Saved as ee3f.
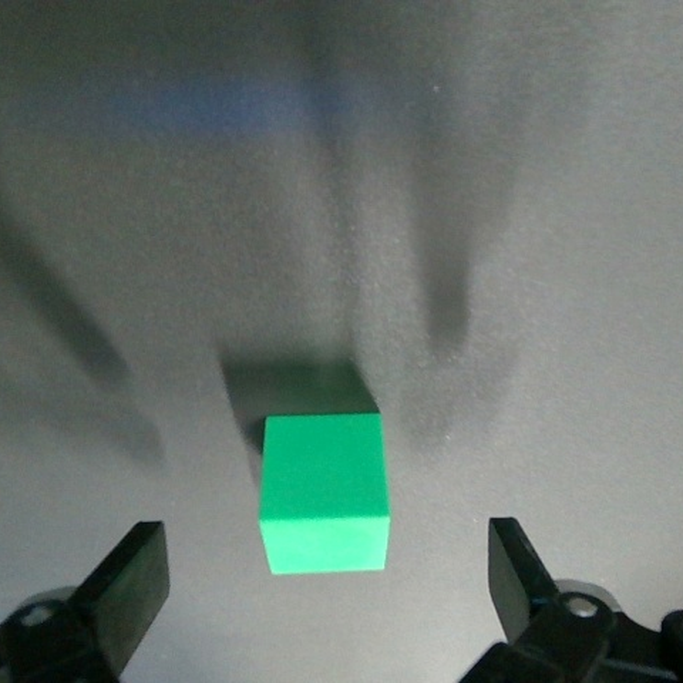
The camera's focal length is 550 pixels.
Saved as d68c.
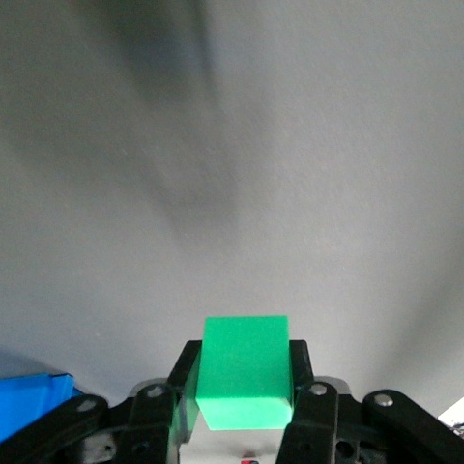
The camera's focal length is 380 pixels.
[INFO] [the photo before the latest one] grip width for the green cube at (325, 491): 35 mm
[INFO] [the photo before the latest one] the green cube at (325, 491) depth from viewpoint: 152 mm
